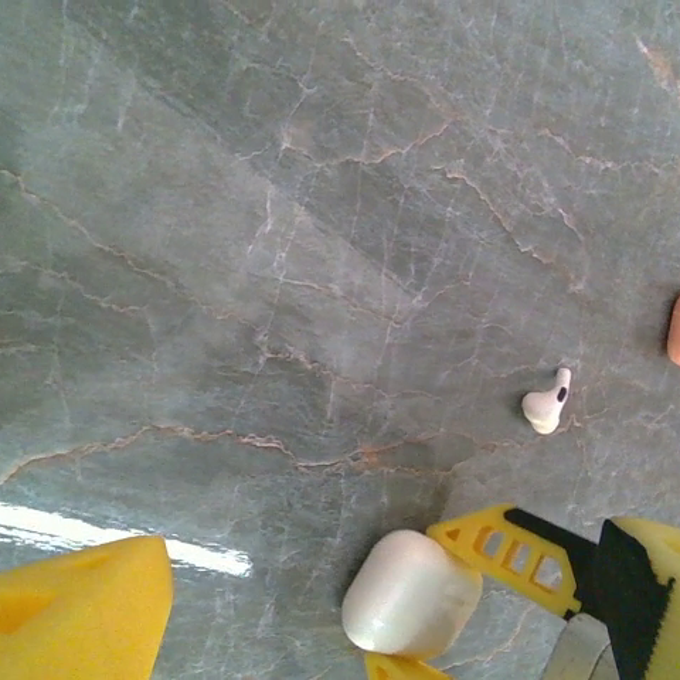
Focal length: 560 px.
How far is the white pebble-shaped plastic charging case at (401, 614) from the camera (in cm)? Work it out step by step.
Physical span ≈ 4.2 cm
Opposite edges: (379, 652), (441, 549)
Apparent span = √((441 − 379)² + (652 − 549)²) = 120 px
Distance from the camera = focal length × physical span ÷ apparent span = 560 × 4.2 ÷ 120 = 19.6 cm
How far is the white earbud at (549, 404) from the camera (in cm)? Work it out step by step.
Physical span ≈ 2.1 cm
Opposite edges: (530, 421), (568, 389)
Apparent span = √((568 − 530)² + (421 − 389)²) = 50 px
Distance from the camera = focal length × physical span ÷ apparent span = 560 × 2.1 ÷ 50 = 23.5 cm
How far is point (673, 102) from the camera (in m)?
0.26
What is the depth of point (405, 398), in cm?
19.8
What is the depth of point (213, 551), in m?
0.17
